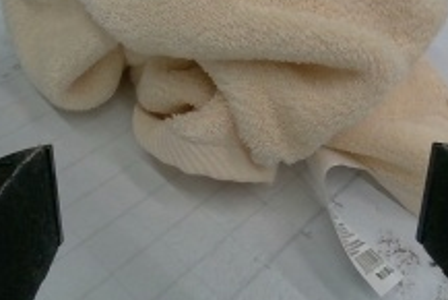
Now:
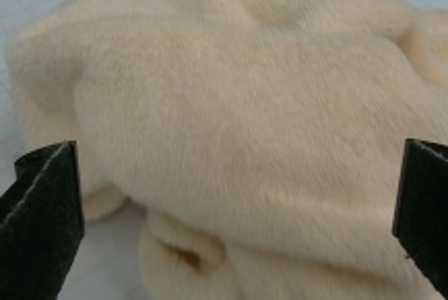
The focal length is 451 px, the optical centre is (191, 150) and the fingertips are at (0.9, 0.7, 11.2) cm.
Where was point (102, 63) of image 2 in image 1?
out of view
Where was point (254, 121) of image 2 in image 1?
out of view
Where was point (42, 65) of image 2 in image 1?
out of view
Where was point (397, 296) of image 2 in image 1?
[364, 86]
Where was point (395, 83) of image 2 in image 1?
out of view
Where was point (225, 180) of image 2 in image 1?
out of view
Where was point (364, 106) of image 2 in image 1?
out of view
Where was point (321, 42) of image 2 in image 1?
out of view
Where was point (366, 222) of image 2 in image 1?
[331, 22]
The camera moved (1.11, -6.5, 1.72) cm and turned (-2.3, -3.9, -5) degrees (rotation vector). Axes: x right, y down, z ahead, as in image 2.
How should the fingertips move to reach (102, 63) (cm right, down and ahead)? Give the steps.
Match in image 1: out of view, so can't triangulate
Depth: about 14.9 cm
Right of the camera = (x - centre x) * depth / focal length = (102 - 191) * 14.9 / 451 = -2.9 cm
Down from the camera = (y - centre y) * depth / focal length = (63 - 150) * 14.9 / 451 = -2.9 cm
Offset = (right, down, depth) - fingertips = (-2.9, -2.9, 14.9) - (0.9, 0.7, 11.2) = (-3.8, -3.6, 3.7) cm
Between the fingers? no
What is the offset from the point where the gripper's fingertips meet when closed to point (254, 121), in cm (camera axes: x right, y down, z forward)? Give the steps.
Match in image 1: out of view, so can't triangulate
Depth: about 13.8 cm
Right of the camera = (x - centre x) * depth / focal length = (254 - 191) * 13.8 / 451 = 1.9 cm
Down from the camera = (y - centre y) * depth / focal length = (121 - 150) * 13.8 / 451 = -0.9 cm
Offset = (right, down, depth) - fingertips = (1.9, -0.9, 13.8) - (0.9, 0.7, 11.2) = (1.0, -1.6, 2.6) cm
Between the fingers? no
